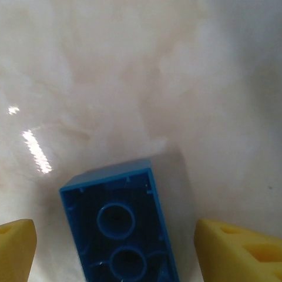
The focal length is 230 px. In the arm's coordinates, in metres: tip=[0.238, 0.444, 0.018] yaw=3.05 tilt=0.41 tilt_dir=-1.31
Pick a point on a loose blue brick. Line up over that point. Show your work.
Loose blue brick: at (120, 229)
Going straight down, the gripper lands at: (115, 230)
Gap right in the image ≈ 0.004 m
Gap up in the image ≈ 0.005 m
Image right, in the arm's axes = (cos(yaw), sin(yaw)) = (cos(3.05), sin(3.05)) = (-0.996, 0.091)
Image up, in the arm's axes = (-sin(yaw), cos(yaw)) = (-0.091, -0.996)
Move = gap right * image right + gap up * image up = 0.004 * (-0.996, 0.091) + 0.005 * (-0.091, -0.996) = (-0.004, -0.005) m
Goal = tip + move = (0.238, 0.444) + (-0.004, -0.005) = (0.234, 0.439) m
Length of the move = sqrt((-0.004)^2 + (-0.005)^2) = 0.006 m
Already lined up (within 0.02 m)? 0.006 < 0.02, so yes
